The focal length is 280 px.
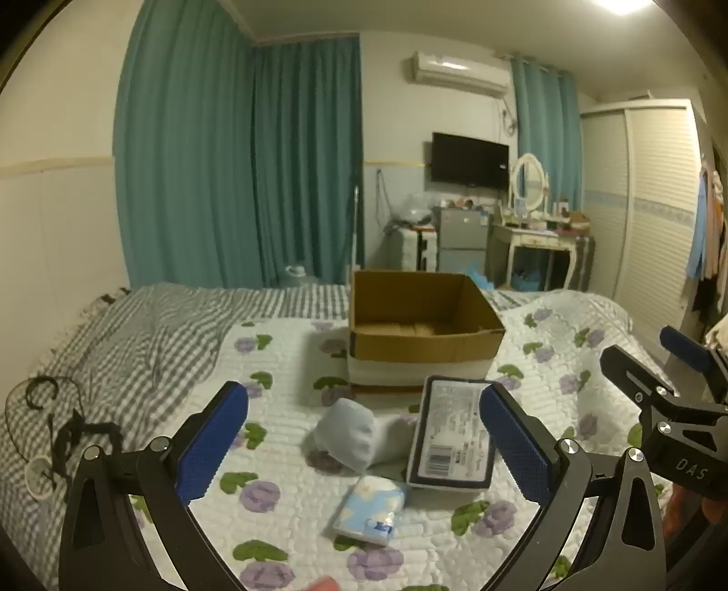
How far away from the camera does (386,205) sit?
81.57 inches

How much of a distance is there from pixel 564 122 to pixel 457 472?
9.482 feet

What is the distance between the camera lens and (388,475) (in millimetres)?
256

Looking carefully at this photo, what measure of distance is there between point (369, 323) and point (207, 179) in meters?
1.180

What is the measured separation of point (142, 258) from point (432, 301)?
3.100 ft

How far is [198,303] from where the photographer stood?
618mm

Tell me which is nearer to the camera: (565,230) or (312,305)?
(312,305)

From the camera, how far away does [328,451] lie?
0.271 m

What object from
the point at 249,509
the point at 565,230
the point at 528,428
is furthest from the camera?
the point at 565,230

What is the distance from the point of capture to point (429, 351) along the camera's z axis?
0.330 m

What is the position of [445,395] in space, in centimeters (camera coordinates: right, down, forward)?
(7.9, 8.6, 25.1)

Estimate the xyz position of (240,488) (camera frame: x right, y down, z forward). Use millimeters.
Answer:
(-128, 192, 228)

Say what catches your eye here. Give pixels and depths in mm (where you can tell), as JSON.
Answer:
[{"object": "small light-blue wipes packet", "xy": [371, 509], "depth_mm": 197}, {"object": "grey checked sheet", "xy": [150, 328]}, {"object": "open cardboard box", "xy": [423, 339], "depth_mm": 320}, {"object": "pale grey rolled sock", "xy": [348, 432], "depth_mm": 269}, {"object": "dark-edged tissue pack", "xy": [453, 432], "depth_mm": 230}, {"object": "bed", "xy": [455, 559]}]

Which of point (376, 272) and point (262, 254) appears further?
point (262, 254)

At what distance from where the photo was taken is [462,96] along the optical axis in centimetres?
171.8

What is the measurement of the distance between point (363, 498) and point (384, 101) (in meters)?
2.375

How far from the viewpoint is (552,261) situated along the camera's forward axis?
2.056 meters

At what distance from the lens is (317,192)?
6.664 feet
